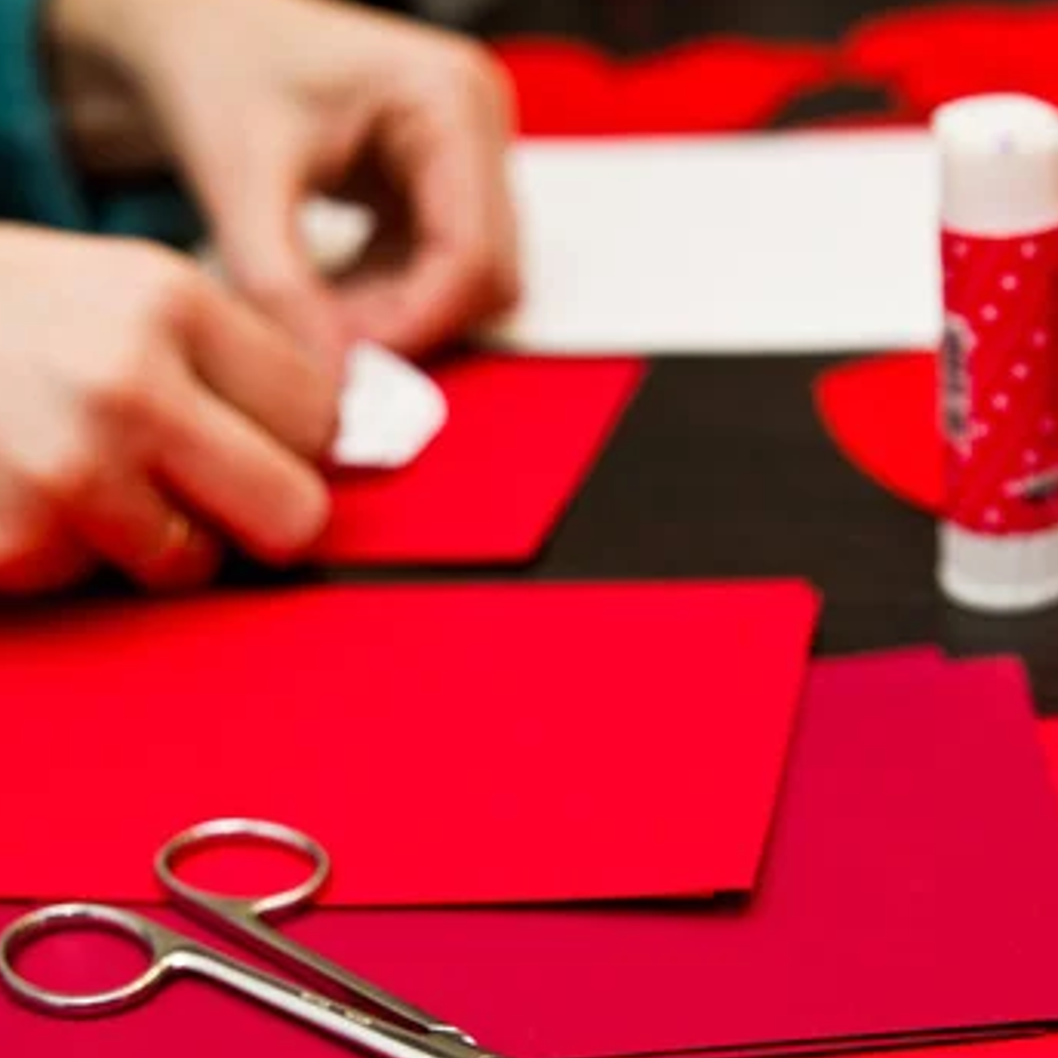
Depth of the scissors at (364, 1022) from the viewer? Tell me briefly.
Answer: Close to 0.497 m.
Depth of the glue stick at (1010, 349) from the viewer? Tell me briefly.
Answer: Close to 0.579 m.
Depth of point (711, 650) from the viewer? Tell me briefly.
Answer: Close to 0.594 m.
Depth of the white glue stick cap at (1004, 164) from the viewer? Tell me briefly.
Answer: Close to 0.565 m.
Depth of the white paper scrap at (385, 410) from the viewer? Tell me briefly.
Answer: Close to 0.703 m.
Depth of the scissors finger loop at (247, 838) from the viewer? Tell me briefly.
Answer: Close to 0.551 m.
